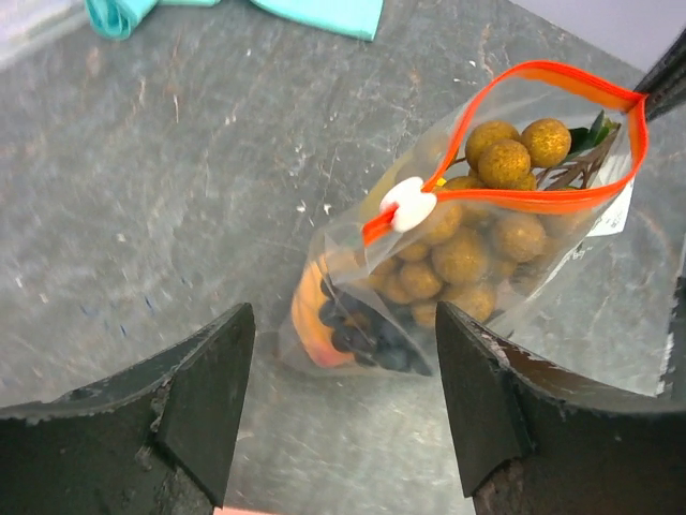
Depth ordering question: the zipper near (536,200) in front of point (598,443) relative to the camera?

no

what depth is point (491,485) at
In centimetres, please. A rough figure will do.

~9 centimetres

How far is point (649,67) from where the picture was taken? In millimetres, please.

~625 millimetres

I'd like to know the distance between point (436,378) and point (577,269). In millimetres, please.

~199 millimetres

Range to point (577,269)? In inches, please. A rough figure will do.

~17 inches

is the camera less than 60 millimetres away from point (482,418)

no

